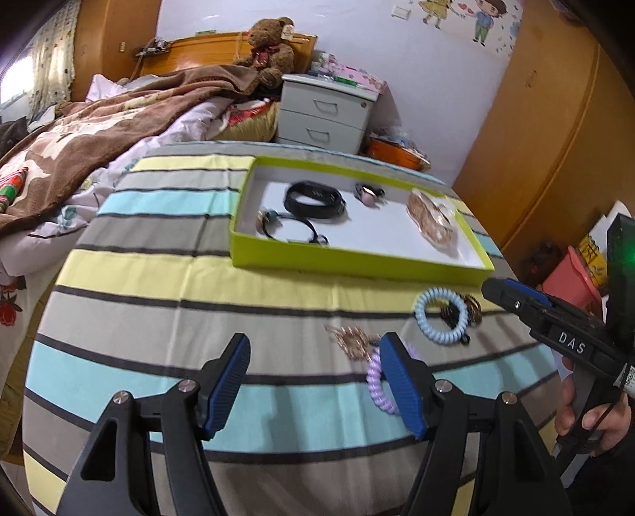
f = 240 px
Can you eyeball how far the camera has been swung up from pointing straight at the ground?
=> 45 deg.
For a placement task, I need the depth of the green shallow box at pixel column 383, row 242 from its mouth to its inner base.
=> 3 cm.
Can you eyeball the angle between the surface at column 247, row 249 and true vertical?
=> 0 deg.
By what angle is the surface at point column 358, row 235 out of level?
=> 0 deg.
